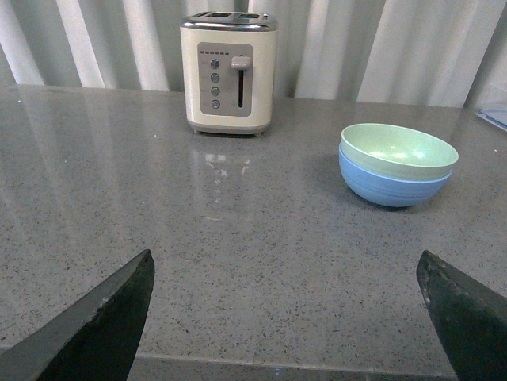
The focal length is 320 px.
Question: If the gripper were to line up with the blue bowl seen at (384,190), would it shift left or right?
Answer: Right.

Question: would 16 cm of forward travel leave the gripper short of the green bowl seen at (393,151)
Answer: Yep.

Question: From the fingertips, how far forward (along the gripper axis) is the blue bowl seen at (384,190) in cm?
Answer: 22.8 cm.

Question: Is the green bowl seen at (393,151) leftward or rightward of the gripper?
Answer: Right.

